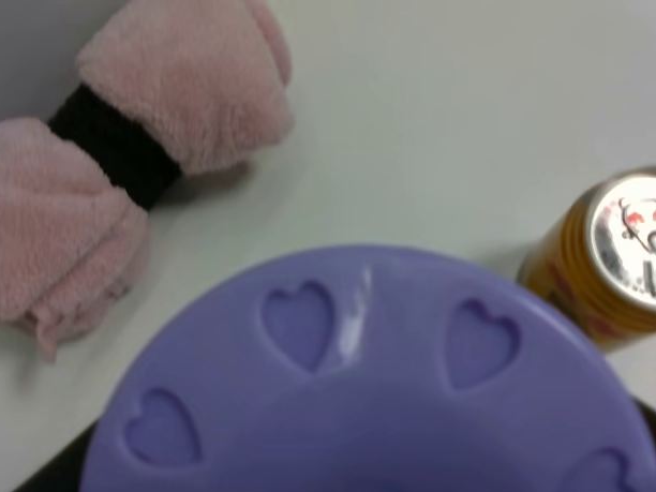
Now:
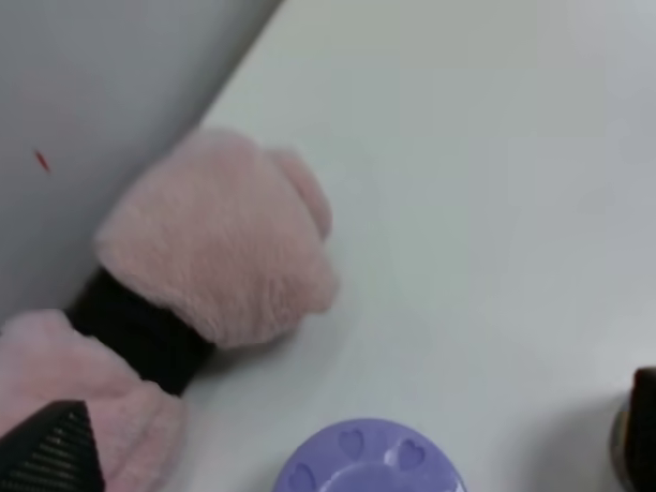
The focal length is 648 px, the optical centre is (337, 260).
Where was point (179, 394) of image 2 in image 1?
[146, 209]
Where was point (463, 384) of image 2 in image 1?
[396, 227]
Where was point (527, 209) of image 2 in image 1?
[472, 84]
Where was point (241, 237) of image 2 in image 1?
[208, 62]
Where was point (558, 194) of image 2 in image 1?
[501, 73]
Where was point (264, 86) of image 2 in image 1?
out of view
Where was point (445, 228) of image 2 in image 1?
[396, 95]
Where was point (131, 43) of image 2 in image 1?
out of view
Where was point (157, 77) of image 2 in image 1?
out of view
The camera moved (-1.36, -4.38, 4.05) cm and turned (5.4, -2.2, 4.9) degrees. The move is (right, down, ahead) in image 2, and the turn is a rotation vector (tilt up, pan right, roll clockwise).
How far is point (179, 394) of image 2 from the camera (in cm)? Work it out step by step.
Same point in image 1: (146, 209)
Lens distortion: small
Without the rotation = (146, 209) rotated by (-5.4, 2.2, -4.9) degrees = (172, 286)
Shift in y = 286 - 394 = -108 px
Pixels from centre = 286 - 260 = 26 px
Depth = (focal length * move down - pixels from centre * move ahead) / shift = (648 * (-4.38) - 26 * 4.05) / (-108) = (-2838.24 - 105.3) / (-108) = -2943.54 / (-108) = 27.3 cm
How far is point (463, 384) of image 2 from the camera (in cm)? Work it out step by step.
Same point in image 1: (396, 227)
Lens distortion: small
Without the rotation = (396, 227) rotated by (-5.4, 2.2, -4.9) degrees = (421, 282)
Shift in y = 282 - 384 = -102 px
Pixels from centre = 282 - 260 = 22 px
Depth = (focal length * move down - pixels from centre * move ahead) / shift = (648 * (-4.38) - 22 * 4.05) / (-102) = (-2838.24 - 89.1) / (-102) = -2927.34 / (-102) = 28.7 cm
